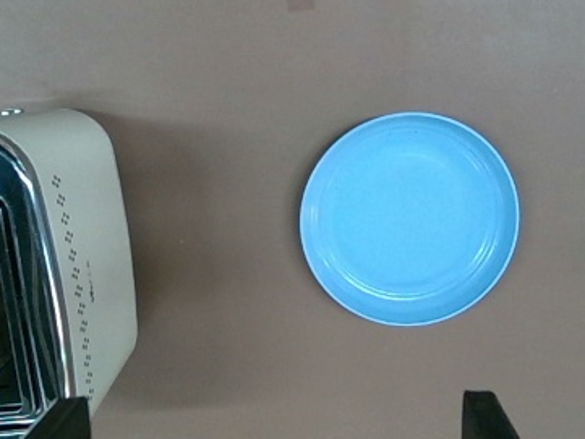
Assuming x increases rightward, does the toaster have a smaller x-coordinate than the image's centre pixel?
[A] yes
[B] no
[A] yes

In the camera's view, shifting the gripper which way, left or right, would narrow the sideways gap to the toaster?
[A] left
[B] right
[A] left

